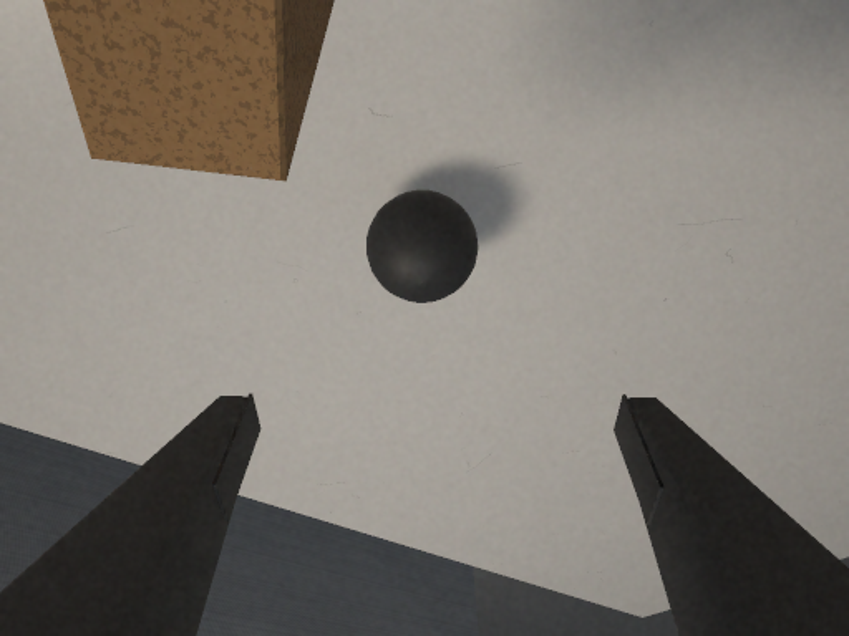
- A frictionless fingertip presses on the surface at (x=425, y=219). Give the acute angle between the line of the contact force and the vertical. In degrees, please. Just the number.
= 67
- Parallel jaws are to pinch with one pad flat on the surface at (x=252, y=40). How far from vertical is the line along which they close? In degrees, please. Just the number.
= 0
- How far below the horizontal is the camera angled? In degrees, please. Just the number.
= 44
